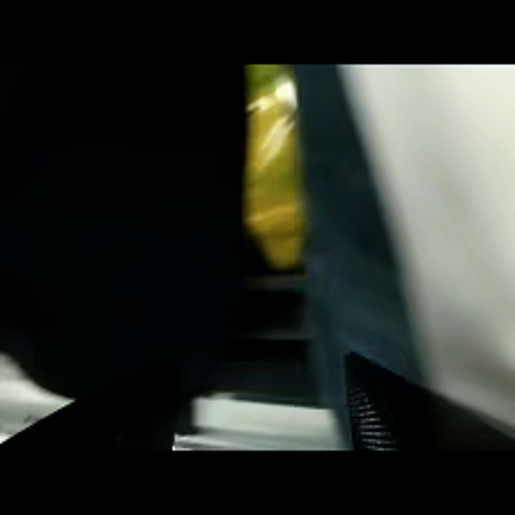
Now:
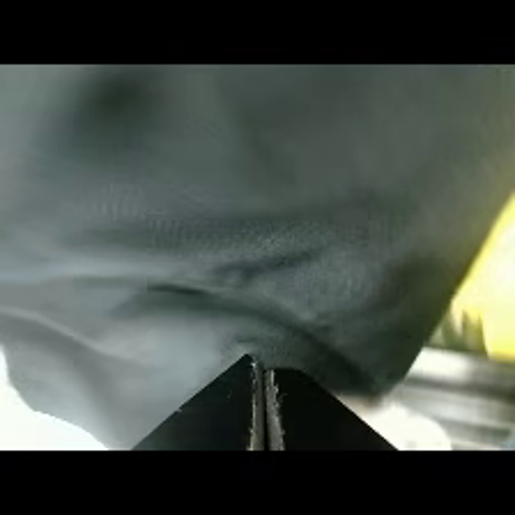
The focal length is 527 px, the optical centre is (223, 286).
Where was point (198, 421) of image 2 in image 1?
on the gripper
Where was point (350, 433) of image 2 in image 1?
on the gripper
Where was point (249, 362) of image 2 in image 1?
on the gripper
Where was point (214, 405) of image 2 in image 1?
on the gripper
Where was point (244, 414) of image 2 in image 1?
on the gripper
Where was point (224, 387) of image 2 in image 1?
on the gripper
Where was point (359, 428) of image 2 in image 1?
on the gripper
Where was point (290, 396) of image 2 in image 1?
on the gripper
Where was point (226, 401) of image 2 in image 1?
on the gripper
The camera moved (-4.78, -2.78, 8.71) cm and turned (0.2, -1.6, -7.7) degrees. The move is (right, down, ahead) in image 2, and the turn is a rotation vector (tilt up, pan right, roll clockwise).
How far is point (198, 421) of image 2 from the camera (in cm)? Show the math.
In image 1: it moves with the camera, so can't triangulate
Estimated depth: about 11.2 cm
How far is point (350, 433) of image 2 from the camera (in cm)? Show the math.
In image 1: it moves with the camera, so can't triangulate
Estimated depth: about 10.7 cm
